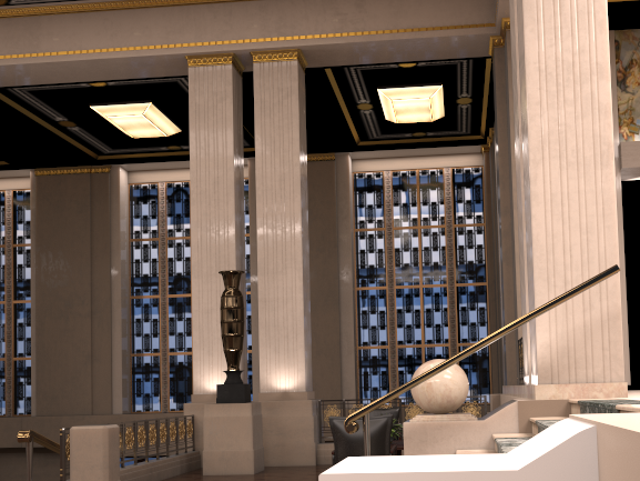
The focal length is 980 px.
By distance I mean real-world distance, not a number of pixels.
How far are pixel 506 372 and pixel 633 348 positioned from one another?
7.93 metres

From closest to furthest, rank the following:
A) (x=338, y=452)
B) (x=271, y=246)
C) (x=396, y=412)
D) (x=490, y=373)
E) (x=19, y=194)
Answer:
(x=338, y=452), (x=396, y=412), (x=271, y=246), (x=490, y=373), (x=19, y=194)

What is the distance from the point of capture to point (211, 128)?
50.6ft

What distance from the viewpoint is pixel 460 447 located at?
25.9 feet

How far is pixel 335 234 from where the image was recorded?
21731 millimetres

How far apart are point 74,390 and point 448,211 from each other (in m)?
9.35

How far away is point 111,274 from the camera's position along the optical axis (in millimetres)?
22429

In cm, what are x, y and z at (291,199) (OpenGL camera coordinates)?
(-44, 62, -1508)

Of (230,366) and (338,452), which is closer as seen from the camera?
(338,452)

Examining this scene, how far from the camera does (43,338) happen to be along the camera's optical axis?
22.3 metres

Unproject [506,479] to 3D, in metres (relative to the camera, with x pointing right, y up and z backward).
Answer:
(0.62, -0.79, -3.16)

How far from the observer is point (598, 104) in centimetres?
817

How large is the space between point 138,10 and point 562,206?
9.60 metres

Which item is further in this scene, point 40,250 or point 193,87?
point 40,250

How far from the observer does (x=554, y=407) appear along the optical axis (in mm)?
7822

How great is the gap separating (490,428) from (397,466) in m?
4.59

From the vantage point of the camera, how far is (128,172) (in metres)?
23.3

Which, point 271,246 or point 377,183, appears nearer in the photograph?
point 271,246

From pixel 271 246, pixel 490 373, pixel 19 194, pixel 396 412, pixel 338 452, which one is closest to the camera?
pixel 338 452

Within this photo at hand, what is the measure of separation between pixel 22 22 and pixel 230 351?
6.52 meters

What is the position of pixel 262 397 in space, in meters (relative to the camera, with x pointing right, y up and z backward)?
(-0.87, -2.36, -14.67)

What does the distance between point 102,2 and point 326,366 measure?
30.2ft

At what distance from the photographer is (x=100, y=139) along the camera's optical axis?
21.1m
